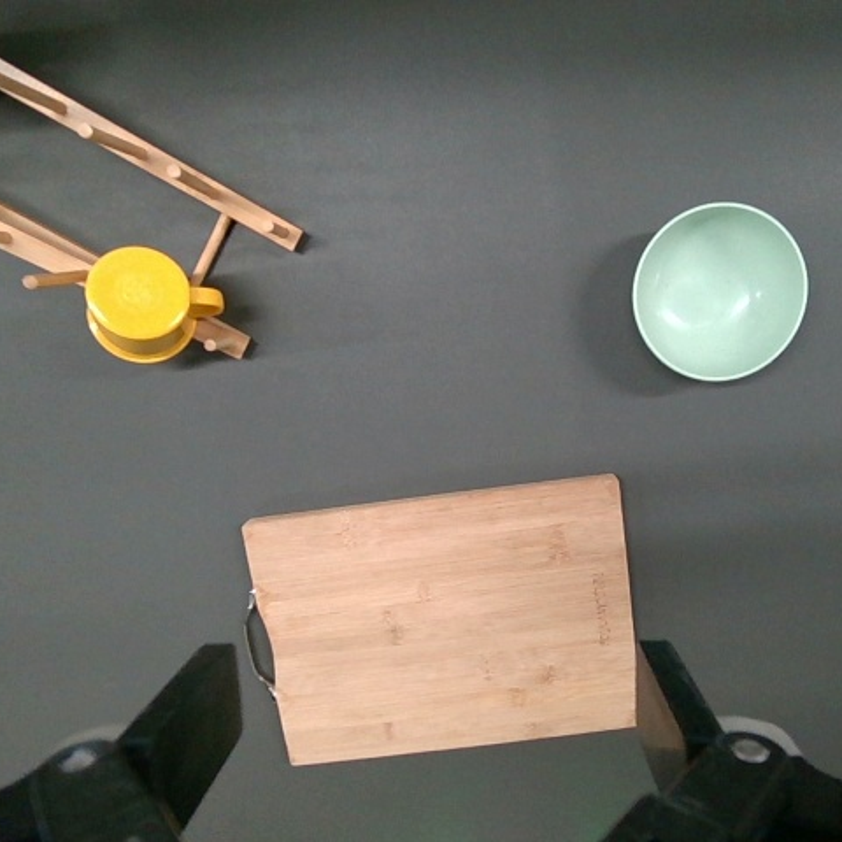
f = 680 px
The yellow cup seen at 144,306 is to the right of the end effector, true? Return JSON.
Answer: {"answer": false}
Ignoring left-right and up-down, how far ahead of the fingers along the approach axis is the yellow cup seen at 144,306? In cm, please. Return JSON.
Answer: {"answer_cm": 31.6}
